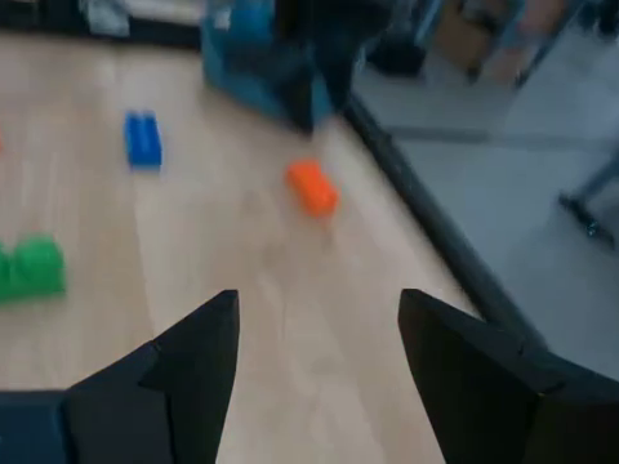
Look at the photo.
<question>If I rotate the picture 270 degrees clockwise, is the gripper above or below the green block located at (0,277)?</question>
<answer>above</answer>
<question>Which direction, right or left, do you sweep the blue block located at (143,146) to get it farther from the gripper, as the camera sees it?</question>
<answer>left</answer>
<question>Which direction should the blue block located at (143,146) be pushed, away from the camera or toward the camera, so it ends up the same distance from the lens as the green block located at (0,277)?</question>
<answer>toward the camera</answer>
<question>To push the green block located at (0,277) away from the blue block located at (143,146), which side of the green block located at (0,277) does my hand go on, left or right, from the camera's view?</question>
<answer>right</answer>
<question>With y measured downward from the top of the image, whose center has the lower y number, the green block located at (0,277) or the blue block located at (143,146)?</question>
<answer>the blue block</answer>
